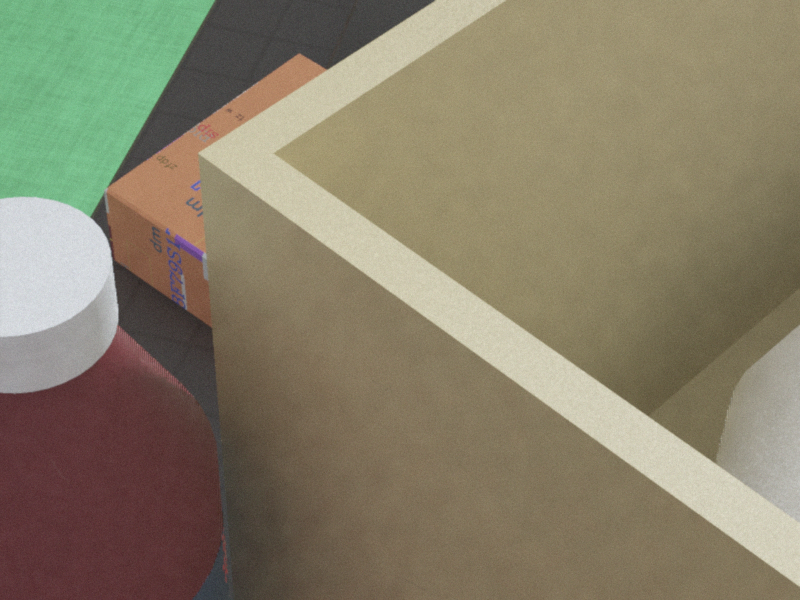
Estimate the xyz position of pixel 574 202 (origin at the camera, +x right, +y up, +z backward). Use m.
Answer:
(0.035, 0.020, -0.419)

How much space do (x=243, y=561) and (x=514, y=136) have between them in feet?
0.33

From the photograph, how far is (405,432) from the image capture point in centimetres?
33.0

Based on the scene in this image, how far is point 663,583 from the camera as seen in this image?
29.8 cm

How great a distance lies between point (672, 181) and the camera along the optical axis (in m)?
0.45

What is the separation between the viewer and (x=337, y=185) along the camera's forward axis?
34.9 centimetres

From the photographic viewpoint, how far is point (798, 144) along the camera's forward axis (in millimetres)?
490

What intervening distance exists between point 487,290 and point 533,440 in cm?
11.1

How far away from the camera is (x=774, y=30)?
1.462 feet

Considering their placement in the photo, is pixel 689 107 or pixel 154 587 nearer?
pixel 154 587

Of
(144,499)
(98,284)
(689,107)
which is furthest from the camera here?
(689,107)

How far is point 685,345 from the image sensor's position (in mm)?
505

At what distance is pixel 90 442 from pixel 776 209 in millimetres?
228

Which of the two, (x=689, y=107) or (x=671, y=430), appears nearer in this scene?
(x=689, y=107)

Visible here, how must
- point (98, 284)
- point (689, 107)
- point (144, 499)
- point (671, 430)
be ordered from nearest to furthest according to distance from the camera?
point (98, 284), point (144, 499), point (689, 107), point (671, 430)

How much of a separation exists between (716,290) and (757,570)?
0.23 m

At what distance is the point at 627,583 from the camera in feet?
1.00

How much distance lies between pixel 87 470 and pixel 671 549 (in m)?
0.10

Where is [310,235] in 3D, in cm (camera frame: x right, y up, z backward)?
(-1.4, 1.0, -31.8)

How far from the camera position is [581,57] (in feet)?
1.27

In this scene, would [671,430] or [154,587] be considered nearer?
[154,587]

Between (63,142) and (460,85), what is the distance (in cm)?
152.8

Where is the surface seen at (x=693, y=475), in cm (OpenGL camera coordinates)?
(4.1, -2.4, -28.6)
